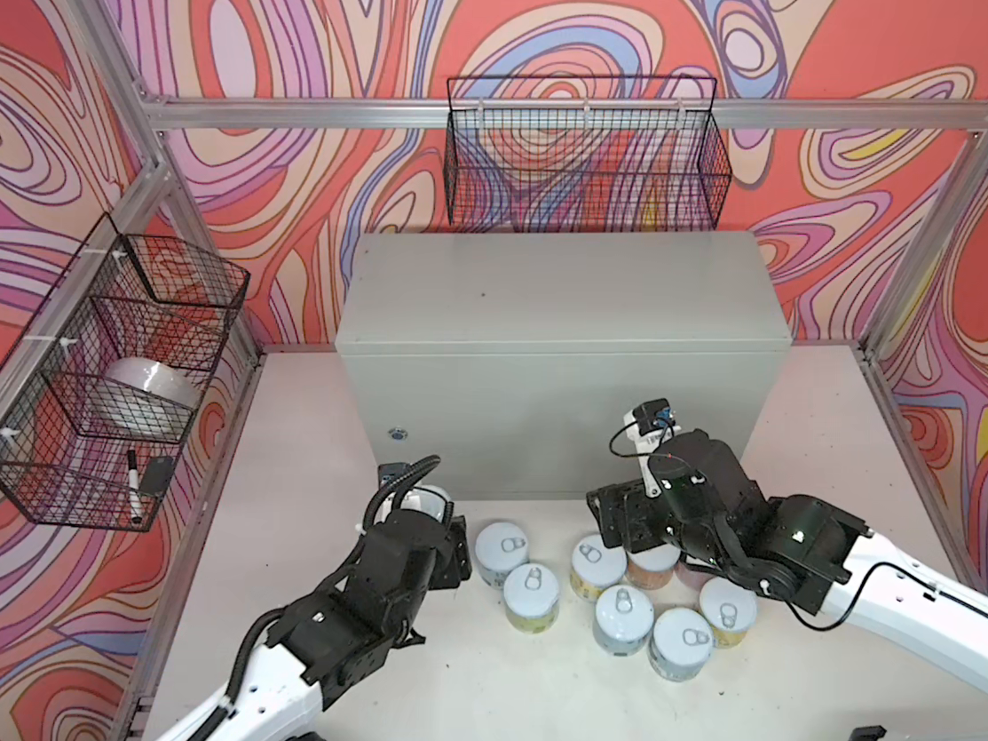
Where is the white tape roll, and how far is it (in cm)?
(146, 394), 71.3 cm
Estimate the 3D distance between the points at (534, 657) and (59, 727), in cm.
56.8
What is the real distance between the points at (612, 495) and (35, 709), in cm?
69.4
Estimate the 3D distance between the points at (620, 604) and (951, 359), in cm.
69.3
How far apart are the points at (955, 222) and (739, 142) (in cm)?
38.4
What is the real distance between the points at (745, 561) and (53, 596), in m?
0.775
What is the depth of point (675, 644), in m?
0.824
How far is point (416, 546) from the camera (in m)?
0.578
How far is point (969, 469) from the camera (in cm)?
101.3
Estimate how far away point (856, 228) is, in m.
1.110
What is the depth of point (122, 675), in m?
0.881
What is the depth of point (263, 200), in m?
1.034
